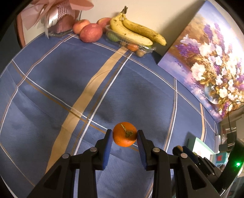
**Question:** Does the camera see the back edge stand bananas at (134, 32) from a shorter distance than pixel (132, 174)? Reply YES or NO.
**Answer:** NO

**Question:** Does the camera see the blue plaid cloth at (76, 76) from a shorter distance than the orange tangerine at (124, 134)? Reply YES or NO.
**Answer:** NO

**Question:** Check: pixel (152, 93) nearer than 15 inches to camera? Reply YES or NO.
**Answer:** YES

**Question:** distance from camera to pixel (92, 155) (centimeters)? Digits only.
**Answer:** 6.7

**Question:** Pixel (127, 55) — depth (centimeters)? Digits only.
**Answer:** 27.5

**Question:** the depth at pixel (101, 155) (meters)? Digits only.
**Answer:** 0.070

